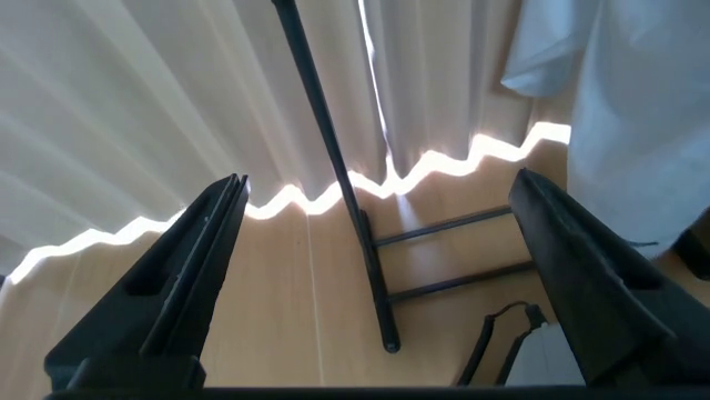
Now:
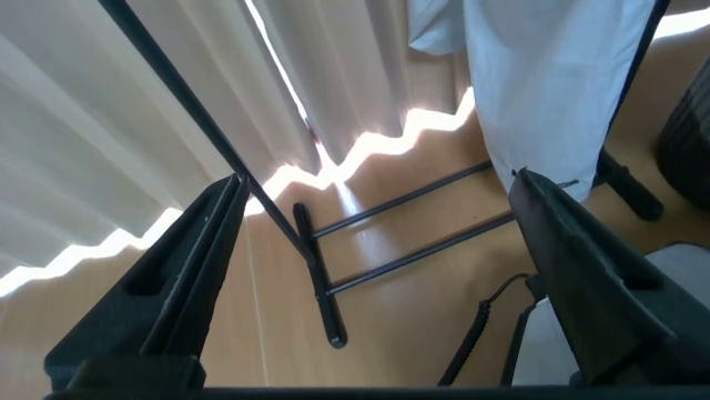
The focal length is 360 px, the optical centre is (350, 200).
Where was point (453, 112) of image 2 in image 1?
[518, 145]
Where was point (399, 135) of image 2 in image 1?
[464, 158]
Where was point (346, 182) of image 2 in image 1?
[406, 195]
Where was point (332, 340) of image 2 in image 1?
[387, 345]
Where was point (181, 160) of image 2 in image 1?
[263, 158]
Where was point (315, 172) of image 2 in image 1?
[380, 182]
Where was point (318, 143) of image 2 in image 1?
[388, 155]
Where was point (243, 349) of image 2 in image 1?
[300, 341]
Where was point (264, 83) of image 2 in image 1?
[361, 101]
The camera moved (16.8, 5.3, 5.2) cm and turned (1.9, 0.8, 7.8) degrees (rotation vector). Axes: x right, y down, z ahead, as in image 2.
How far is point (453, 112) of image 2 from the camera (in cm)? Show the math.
In image 1: (518, 145)
Lens distortion: small
With the camera's turn undone = (518, 145) rotated by (-1.9, -0.8, -7.8) degrees = (503, 136)
Shift in x = 503 - 453 = 50 px
Pixels from centre = 503 - 350 = 153 px
Depth = (focal length * move right - pixels from centre * move ahead) / shift = (360 * 16.8 - 153 * 5.2) / 50 = (6048 - 795.6) / 50 = 5252.4 / 50 = 105.0 cm
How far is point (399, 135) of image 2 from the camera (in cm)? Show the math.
In image 1: (464, 158)
Lens distortion: small
With the camera's turn undone = (464, 158) rotated by (-1.9, -0.8, -7.8) degrees = (452, 156)
Shift in x = 452 - 399 = 53 px
Pixels from centre = 452 - 350 = 102 px
Depth = (focal length * move right - pixels from centre * move ahead) / shift = (360 * 16.8 - 102 * 5.2) / 53 = (6048 - 530.4) / 53 = 5517.6 / 53 = 104.1 cm
